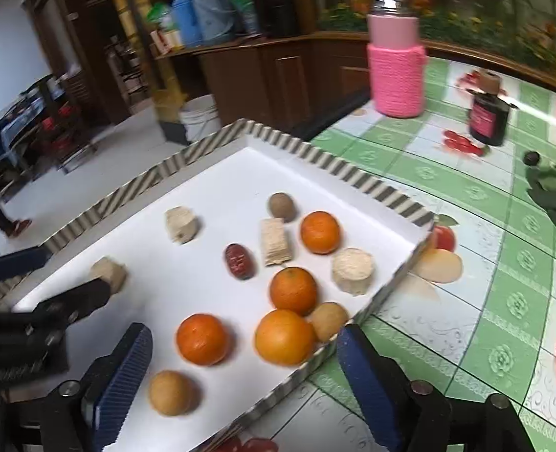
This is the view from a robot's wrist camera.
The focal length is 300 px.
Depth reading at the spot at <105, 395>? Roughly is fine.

63 millimeters

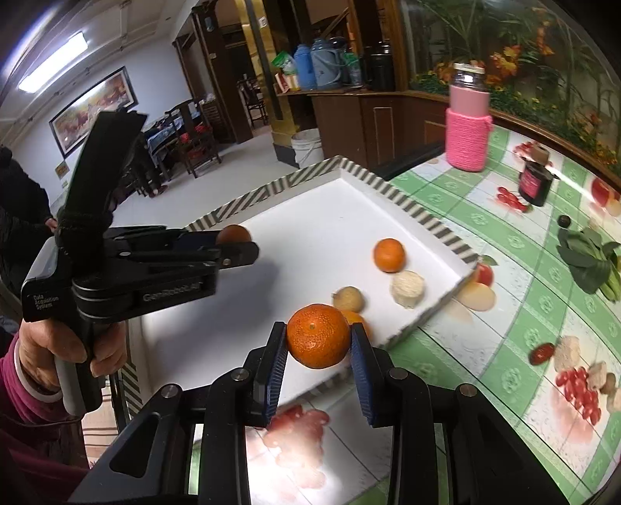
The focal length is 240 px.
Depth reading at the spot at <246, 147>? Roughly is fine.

2927 millimeters

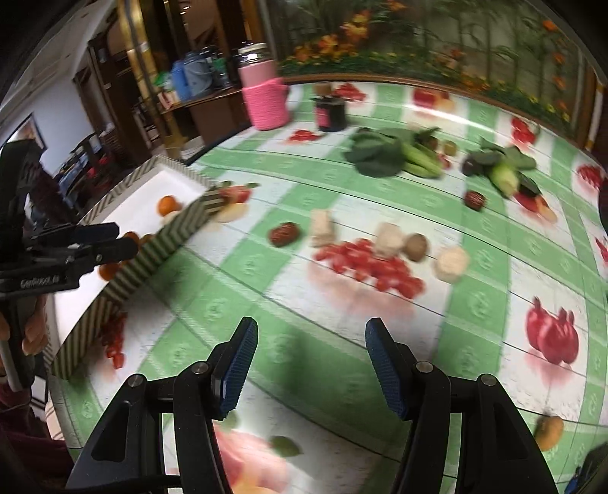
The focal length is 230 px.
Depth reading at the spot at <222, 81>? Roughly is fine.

1146 millimeters

